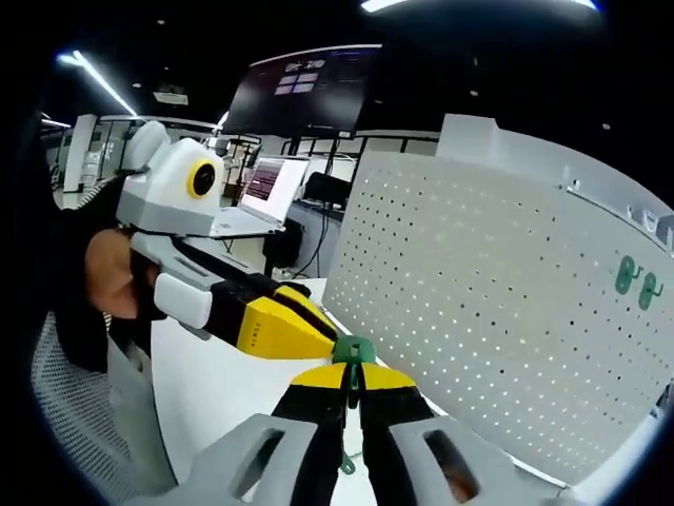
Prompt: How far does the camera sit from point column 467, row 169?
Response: 0.27 m.

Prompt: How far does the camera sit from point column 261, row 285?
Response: 0.12 m.

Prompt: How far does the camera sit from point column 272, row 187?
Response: 0.73 m.

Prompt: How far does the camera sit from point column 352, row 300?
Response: 0.44 m.

